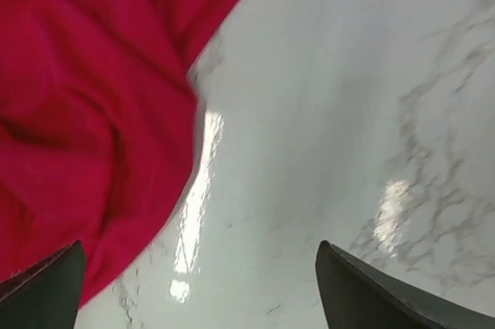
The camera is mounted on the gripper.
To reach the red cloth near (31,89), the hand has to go left.
